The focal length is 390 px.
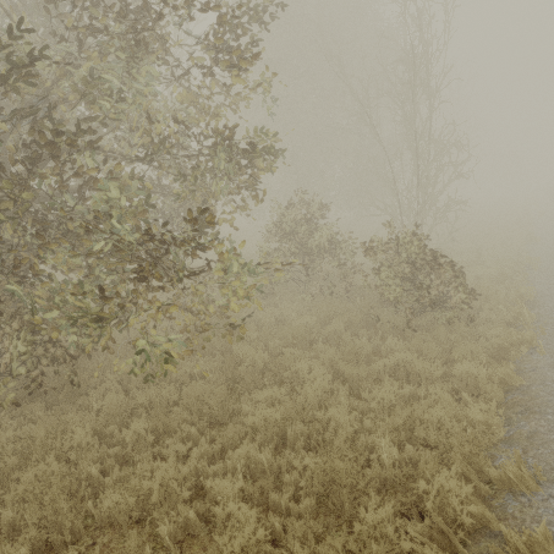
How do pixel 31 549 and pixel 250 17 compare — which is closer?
pixel 31 549

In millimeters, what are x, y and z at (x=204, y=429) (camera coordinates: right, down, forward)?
(-1076, 2306, 5790)

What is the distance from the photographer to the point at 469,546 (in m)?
3.75

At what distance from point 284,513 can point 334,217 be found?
94.2 feet

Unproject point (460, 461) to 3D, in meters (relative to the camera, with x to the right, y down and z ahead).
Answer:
(2.09, 2.11, 4.35)

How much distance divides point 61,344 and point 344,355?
5.07 metres

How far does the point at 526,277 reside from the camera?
38.8 ft

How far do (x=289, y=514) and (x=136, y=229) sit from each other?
4.65m

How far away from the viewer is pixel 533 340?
729cm

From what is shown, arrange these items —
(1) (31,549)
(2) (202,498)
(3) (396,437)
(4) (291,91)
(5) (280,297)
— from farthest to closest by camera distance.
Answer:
(4) (291,91) > (5) (280,297) > (3) (396,437) > (2) (202,498) > (1) (31,549)

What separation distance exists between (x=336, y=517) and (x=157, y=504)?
6.86 ft

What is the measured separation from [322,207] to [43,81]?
7.95m

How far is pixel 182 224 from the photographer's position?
1094cm

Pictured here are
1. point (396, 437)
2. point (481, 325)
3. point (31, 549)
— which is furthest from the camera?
point (481, 325)

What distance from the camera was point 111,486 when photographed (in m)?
4.81

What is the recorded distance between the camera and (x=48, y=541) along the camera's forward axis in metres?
4.26

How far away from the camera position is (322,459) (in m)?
4.30

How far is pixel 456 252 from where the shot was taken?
53.0 ft

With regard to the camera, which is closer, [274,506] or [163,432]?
[274,506]

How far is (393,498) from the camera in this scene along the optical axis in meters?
4.38

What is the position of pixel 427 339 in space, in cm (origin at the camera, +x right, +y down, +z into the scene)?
(320, 134, 823)

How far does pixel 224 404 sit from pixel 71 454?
2181 mm
